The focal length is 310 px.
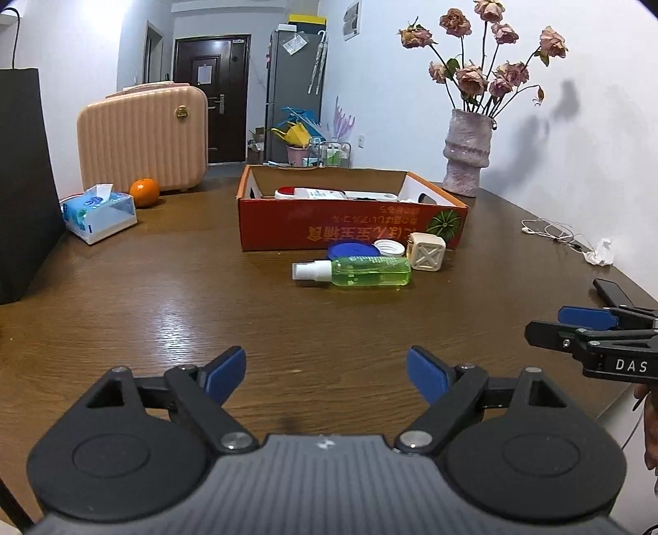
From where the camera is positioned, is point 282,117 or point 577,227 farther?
point 282,117

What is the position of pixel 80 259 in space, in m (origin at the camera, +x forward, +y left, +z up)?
(0.340, 0.358, 0.022)

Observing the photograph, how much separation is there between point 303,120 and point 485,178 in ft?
6.742

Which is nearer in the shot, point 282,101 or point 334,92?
point 334,92

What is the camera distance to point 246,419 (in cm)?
18.7

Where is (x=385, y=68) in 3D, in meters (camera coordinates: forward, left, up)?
(1.536, -0.348, 1.249)

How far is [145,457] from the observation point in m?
0.047

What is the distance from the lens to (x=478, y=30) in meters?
0.766

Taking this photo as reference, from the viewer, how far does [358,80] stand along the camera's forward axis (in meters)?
1.930

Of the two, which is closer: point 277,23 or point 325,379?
point 325,379

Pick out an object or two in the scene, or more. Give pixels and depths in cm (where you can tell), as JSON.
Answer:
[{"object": "cream cube", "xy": [426, 250], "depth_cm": 37.0}, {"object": "white cap", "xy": [388, 246], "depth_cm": 40.0}, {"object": "tissue box", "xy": [99, 212], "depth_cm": 37.7}, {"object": "blue lid", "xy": [351, 250]}, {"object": "red cardboard box", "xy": [350, 231], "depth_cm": 40.2}, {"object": "pink case", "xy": [144, 140], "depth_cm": 51.4}]

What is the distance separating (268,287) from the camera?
326 millimetres

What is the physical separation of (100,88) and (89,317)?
2.831 meters

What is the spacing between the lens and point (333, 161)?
211.0 cm

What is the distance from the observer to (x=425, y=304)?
32.0cm

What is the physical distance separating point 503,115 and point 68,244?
118.9 centimetres

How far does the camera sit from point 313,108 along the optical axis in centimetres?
285.8

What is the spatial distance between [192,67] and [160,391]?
198.28 inches
